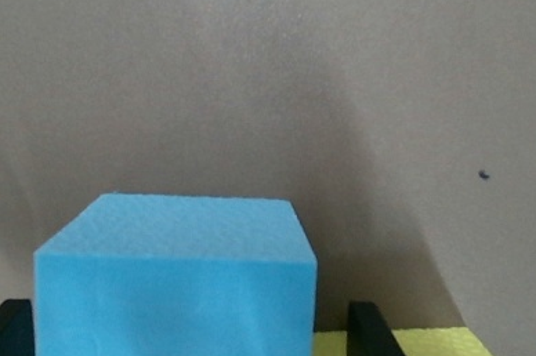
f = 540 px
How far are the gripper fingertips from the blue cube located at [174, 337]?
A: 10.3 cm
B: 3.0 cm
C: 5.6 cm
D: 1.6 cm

C

